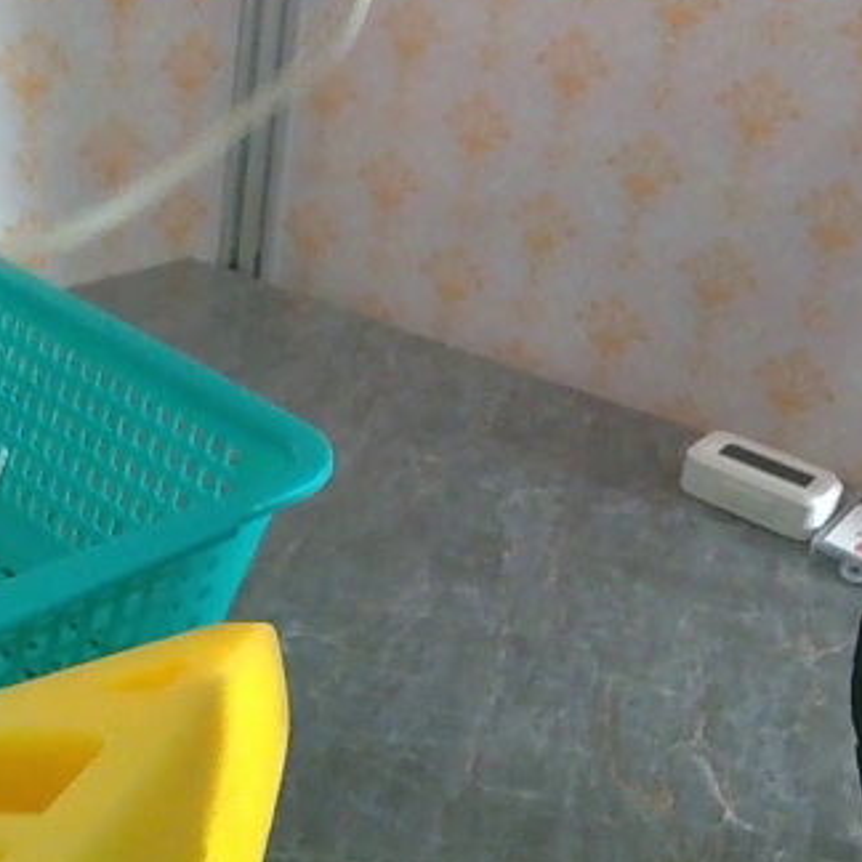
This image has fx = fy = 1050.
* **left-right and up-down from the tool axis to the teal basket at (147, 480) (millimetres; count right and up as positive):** -172, -185
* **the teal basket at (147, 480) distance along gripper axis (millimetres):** 275
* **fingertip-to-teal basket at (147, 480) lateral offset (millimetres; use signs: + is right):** -172
